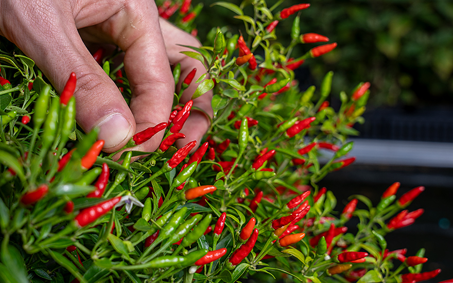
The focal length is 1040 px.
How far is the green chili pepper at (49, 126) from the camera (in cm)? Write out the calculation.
Edges: (56, 97), (46, 148)
Physical size: about 2.0 cm
Size in the image = sqrt((56 - 46)^2 + (148 - 97)^2) = 52 px
Distance from the camera = focal length * physical size / size in the image = 1040 * 2.0 / 52 = 40.0 cm
